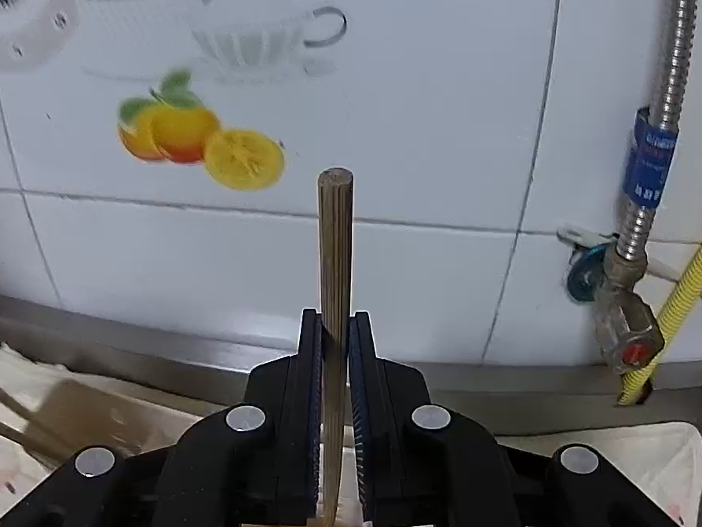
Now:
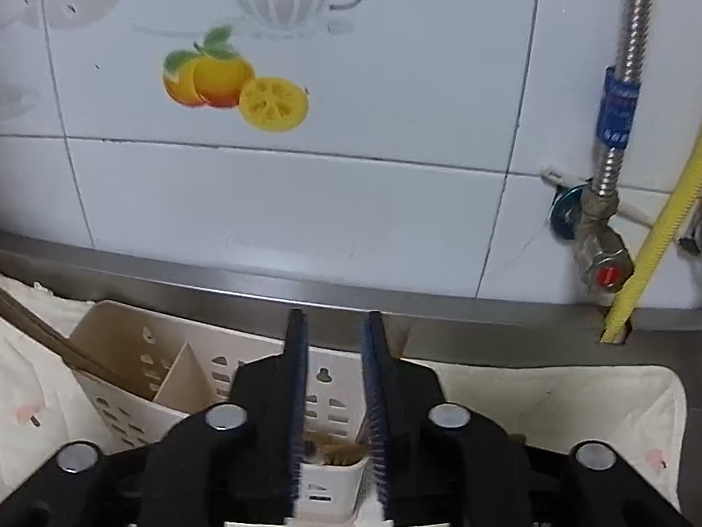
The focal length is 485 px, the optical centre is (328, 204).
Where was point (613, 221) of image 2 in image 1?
[639, 285]
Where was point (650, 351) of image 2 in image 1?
[670, 408]
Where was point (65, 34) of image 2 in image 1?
[13, 79]
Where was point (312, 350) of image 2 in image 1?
hidden
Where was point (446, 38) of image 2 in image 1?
[446, 79]
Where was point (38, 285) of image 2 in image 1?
[5, 346]
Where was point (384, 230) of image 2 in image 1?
[377, 297]
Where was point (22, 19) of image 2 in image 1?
out of view
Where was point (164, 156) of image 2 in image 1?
[127, 216]
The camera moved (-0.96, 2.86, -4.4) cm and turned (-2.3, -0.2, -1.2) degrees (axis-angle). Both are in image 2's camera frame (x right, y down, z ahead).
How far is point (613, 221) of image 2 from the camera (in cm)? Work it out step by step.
In image 1: (639, 285)
Lens distortion: too large to triangulate
Depth by eye ≈ 30.9 cm
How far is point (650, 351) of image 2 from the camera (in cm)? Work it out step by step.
In image 1: (670, 408)
Lens distortion: too large to triangulate
Depth by eye ≈ 33.3 cm
